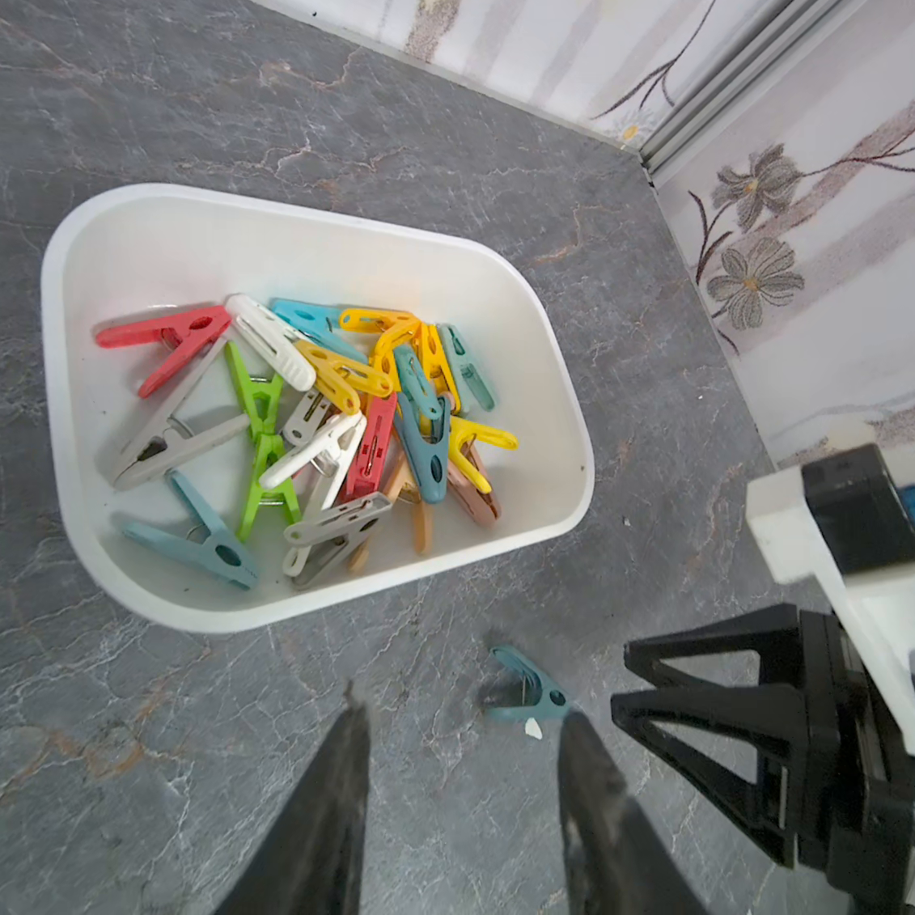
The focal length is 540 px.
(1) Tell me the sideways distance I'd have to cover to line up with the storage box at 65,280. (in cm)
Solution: left by 13.4
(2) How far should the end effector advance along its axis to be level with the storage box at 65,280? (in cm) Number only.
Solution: 12.3
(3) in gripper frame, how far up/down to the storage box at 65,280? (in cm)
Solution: up by 4.6
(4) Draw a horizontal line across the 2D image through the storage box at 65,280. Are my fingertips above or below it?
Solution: below
